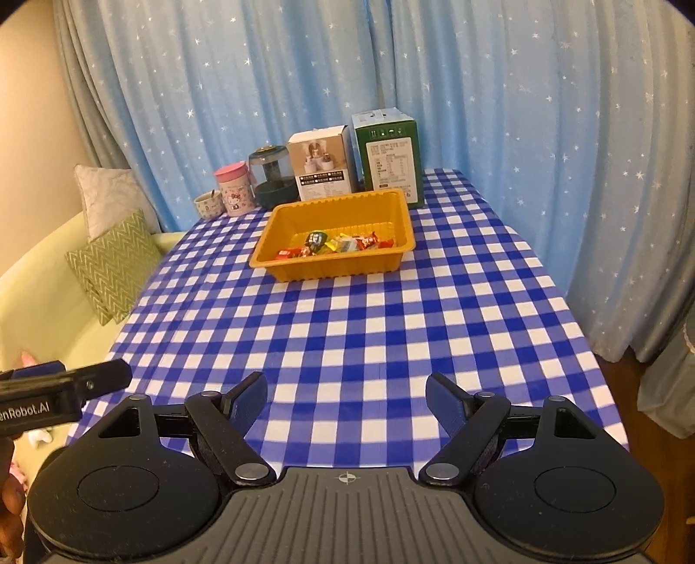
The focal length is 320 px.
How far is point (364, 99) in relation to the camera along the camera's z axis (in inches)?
30.96

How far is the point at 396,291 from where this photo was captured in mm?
508

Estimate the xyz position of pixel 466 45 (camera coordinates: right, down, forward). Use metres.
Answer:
(0.332, -0.705, 0.647)

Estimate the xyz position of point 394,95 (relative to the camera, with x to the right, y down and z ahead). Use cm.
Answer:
(14.2, -60.8, 82.0)

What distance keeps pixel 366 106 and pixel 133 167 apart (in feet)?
3.926

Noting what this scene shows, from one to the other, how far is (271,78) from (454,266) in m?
0.857

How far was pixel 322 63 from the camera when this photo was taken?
2.728 feet

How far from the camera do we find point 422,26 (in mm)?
608

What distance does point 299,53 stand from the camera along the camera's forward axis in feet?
2.622

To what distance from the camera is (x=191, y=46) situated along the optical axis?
80.6 centimetres

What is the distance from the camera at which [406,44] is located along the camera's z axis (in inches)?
26.84

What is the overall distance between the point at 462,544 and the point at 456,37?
1.018m

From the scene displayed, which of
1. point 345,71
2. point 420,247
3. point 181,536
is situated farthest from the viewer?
point 345,71

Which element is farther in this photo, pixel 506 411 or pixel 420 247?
pixel 420 247

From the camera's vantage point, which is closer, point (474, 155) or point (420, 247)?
point (420, 247)

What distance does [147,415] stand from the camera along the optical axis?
0.232 feet

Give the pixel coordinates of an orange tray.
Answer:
(401, 248)

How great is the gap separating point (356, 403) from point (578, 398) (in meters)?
0.269
